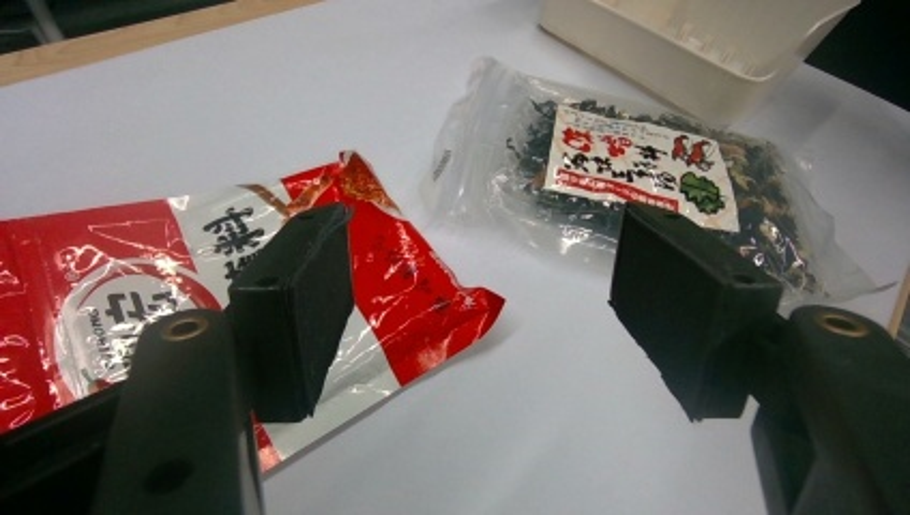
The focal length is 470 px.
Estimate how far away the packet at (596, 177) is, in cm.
31.5
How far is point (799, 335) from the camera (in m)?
0.07
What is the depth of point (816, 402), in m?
0.06
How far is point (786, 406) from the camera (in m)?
0.07
